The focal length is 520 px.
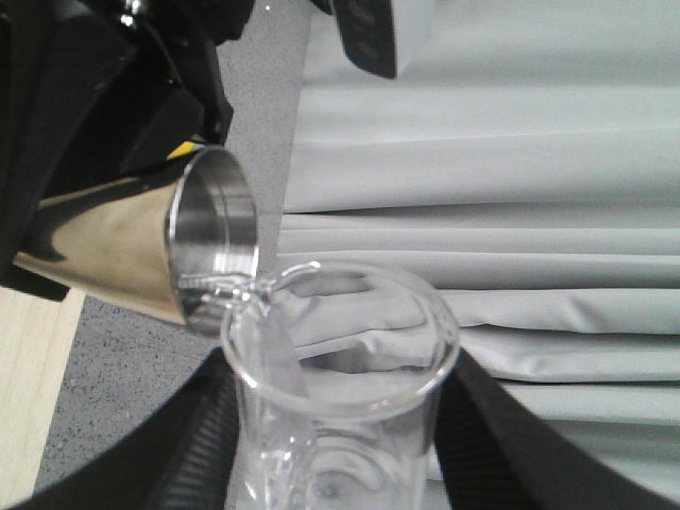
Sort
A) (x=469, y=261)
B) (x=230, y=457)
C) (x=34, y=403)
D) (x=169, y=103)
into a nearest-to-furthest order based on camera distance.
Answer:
(x=230, y=457), (x=169, y=103), (x=34, y=403), (x=469, y=261)

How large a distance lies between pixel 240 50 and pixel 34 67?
460mm

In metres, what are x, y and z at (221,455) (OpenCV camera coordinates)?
(-0.023, 0.040, 0.099)

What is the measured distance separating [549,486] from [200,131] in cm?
18.3

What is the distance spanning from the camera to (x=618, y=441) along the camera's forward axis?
51.0cm

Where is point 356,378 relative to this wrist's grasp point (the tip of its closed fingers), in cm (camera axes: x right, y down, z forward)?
(0.3, 0.4, 1.9)

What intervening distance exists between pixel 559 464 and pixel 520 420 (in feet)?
0.041

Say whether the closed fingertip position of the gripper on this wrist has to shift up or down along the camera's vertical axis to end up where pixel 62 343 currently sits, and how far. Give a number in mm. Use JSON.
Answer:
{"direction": "down", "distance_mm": 23}

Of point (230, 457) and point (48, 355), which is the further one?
point (48, 355)

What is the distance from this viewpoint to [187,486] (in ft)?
0.260

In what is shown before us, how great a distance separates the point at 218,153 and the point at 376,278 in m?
0.048

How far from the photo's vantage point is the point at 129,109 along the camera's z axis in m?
0.148

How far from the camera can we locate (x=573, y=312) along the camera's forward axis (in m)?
0.538

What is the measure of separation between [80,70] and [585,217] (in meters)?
0.604

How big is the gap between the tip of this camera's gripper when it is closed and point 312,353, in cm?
1.8

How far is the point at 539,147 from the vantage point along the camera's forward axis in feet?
2.006

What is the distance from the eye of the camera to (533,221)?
0.626 meters

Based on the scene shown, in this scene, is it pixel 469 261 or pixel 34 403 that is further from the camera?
pixel 469 261

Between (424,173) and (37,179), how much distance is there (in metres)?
0.549

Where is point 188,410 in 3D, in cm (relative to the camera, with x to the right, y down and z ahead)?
(-2.6, 2.8, 8.7)

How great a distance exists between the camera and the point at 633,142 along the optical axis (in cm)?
58.9

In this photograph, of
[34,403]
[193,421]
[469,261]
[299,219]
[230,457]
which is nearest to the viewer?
[193,421]

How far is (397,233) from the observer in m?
0.615

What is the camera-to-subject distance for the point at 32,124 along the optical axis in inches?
4.57

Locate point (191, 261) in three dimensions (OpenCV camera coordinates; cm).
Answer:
(-4.0, 0.5, 13.6)

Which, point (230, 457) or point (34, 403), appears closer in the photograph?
point (230, 457)

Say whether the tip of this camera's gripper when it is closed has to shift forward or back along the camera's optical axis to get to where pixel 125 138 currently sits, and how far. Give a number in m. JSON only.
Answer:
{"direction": "forward", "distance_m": 0.031}
